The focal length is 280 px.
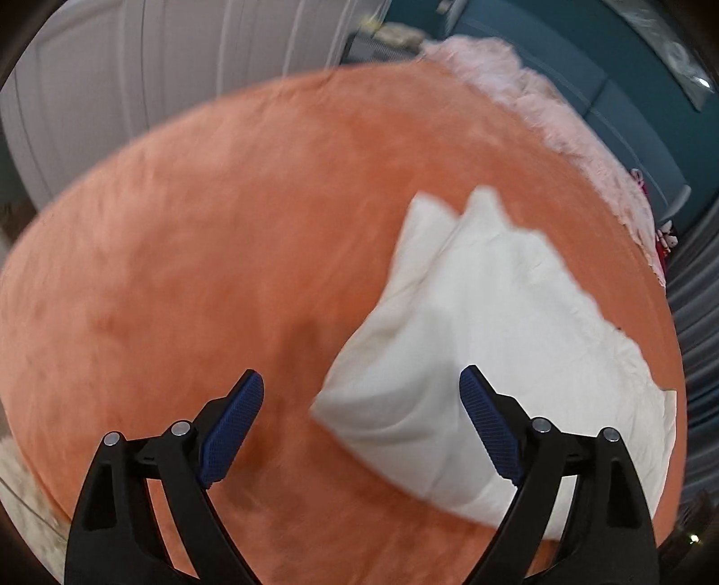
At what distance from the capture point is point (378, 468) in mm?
132

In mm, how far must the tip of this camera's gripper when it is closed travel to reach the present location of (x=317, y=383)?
37

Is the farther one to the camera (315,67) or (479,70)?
(315,67)

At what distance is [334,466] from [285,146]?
0.280 metres

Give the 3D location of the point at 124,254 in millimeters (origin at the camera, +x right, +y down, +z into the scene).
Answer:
(-167, -28, 143)

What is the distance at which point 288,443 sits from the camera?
0.131 metres

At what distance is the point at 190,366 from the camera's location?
131 mm

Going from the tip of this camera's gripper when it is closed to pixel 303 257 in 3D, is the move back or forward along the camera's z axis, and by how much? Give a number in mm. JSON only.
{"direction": "forward", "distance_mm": 61}

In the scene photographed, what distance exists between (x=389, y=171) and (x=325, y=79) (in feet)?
0.903

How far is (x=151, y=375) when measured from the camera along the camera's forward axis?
119 millimetres

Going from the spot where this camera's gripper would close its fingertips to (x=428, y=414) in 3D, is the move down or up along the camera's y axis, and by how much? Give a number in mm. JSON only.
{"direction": "down", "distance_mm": 25}

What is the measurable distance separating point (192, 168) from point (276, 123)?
0.120 meters

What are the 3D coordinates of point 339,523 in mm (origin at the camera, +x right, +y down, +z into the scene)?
(-11, 128, 115)

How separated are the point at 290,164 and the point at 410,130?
0.755 ft

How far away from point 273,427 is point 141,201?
0.662 ft

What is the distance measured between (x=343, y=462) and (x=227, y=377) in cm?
8.0

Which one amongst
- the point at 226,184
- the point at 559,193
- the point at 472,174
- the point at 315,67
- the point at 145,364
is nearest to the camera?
the point at 145,364

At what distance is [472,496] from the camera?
0.119m

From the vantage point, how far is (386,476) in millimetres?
133

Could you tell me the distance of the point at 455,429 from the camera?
126mm

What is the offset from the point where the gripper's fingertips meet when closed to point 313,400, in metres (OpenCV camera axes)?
(-0.026, 0.025, 0.017)

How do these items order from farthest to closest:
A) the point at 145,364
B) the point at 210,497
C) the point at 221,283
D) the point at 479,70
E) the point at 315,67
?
the point at 315,67 > the point at 479,70 > the point at 221,283 > the point at 145,364 > the point at 210,497

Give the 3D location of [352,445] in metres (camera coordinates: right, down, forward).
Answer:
(-0.004, 0.082, 0.134)

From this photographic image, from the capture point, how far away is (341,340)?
171 millimetres

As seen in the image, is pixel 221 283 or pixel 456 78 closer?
pixel 221 283

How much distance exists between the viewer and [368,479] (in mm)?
133

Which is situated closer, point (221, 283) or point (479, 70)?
point (221, 283)
